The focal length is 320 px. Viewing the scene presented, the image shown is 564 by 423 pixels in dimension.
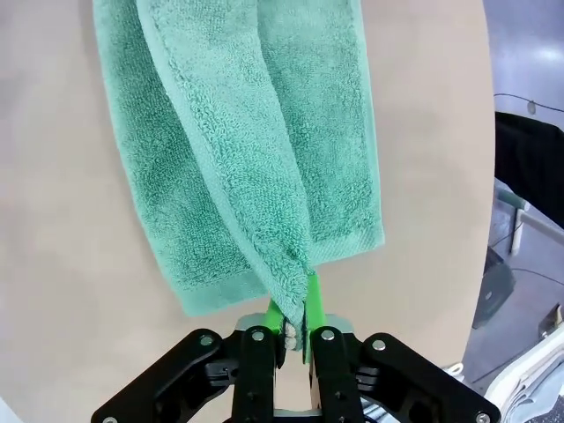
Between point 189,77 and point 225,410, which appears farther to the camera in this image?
point 225,410

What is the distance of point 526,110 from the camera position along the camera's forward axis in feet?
4.083

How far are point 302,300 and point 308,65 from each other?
0.140 metres

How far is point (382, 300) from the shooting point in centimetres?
26.8

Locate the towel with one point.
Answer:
(239, 132)

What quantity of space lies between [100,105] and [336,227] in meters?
0.180

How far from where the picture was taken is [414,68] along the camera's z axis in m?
0.200

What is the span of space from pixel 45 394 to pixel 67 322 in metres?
0.134

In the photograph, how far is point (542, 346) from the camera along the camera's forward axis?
440mm

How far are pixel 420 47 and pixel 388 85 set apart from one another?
43 millimetres

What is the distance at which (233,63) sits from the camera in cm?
14.4

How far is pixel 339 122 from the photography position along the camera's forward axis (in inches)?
7.86

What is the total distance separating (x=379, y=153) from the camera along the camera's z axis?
0.218 meters

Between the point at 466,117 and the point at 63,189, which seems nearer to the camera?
the point at 63,189

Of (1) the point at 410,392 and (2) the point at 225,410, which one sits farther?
(2) the point at 225,410

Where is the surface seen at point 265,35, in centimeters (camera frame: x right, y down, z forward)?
(-1.1, -11.0, 17.2)

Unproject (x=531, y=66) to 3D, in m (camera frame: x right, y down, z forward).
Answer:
(1.291, -0.784, 1.162)

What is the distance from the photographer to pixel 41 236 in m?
0.187
